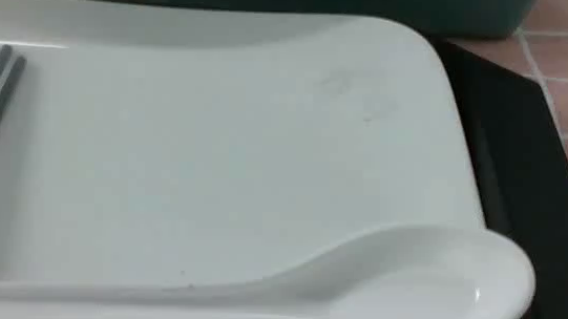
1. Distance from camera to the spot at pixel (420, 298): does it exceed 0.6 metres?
No.
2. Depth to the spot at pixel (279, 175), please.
0.332 metres.
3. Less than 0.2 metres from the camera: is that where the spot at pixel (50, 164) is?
No.
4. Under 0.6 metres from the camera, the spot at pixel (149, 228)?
Yes.
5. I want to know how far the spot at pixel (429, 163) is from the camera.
0.337 metres.
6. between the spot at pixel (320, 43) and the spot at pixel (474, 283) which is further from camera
The spot at pixel (320, 43).
